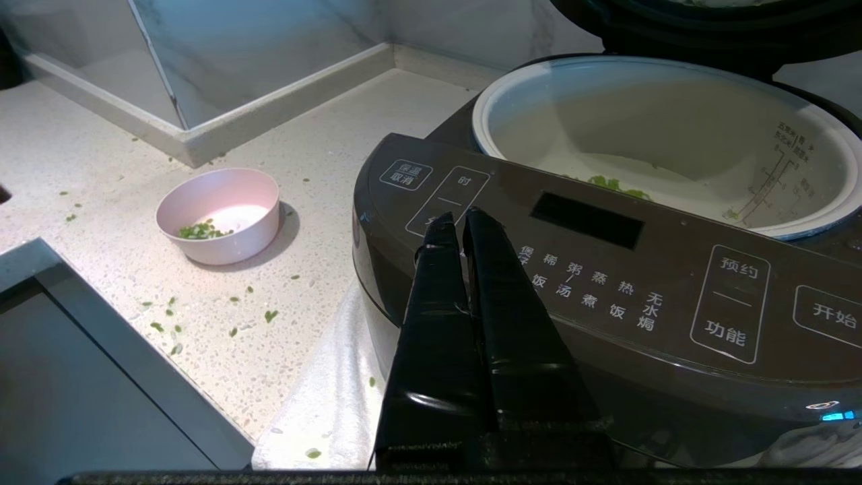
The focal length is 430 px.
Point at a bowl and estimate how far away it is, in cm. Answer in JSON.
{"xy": [229, 196], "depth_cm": 48.6}
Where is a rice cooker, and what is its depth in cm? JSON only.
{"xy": [662, 169], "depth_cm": 40.4}
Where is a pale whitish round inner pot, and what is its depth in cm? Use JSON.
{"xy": [735, 153], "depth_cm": 35.4}
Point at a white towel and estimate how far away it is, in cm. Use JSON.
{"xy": [324, 422], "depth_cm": 31.2}
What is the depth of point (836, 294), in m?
0.144
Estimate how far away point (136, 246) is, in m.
0.453
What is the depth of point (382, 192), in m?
0.198
